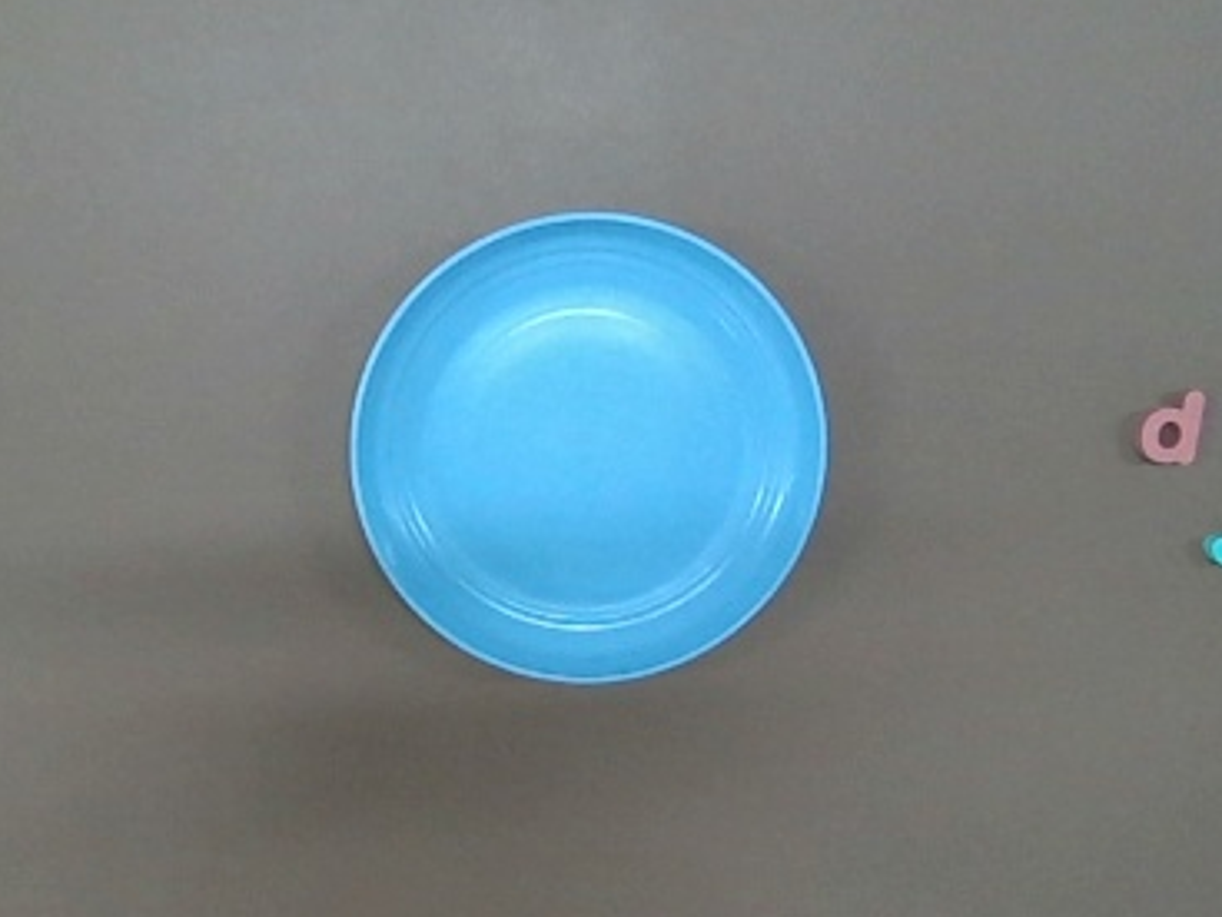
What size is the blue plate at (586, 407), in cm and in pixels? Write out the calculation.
Actual span: about 19.6 cm
Opposite edges: (353, 446), (825, 446)
Apparent span = 825 - 353 = 472 px
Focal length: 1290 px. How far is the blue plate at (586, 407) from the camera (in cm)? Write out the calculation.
Distance = focal length * actual span / apparent span = 1290 * 19.6 / 472 = 53.6 cm
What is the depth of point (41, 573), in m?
0.566
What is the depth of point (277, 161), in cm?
53.9
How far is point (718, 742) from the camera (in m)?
0.577
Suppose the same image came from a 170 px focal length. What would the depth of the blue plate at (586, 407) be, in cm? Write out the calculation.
Distance = focal length * actual span / apparent span = 170 * 19.6 / 472 = 7.1 cm
